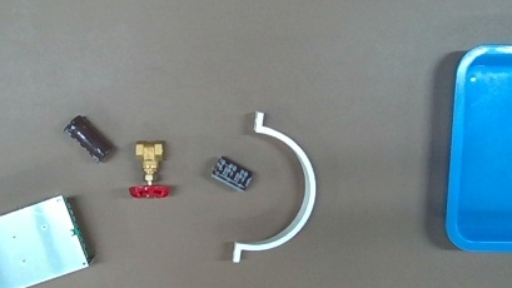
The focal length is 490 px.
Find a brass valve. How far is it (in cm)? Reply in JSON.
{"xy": [149, 150], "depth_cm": 62.2}
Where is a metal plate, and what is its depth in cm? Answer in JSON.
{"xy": [29, 246], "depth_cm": 62.1}
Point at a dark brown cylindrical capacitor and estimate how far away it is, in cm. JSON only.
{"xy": [79, 127], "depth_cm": 62.2}
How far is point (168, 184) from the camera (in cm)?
65.1
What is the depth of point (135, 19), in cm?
63.0
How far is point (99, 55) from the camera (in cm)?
63.5
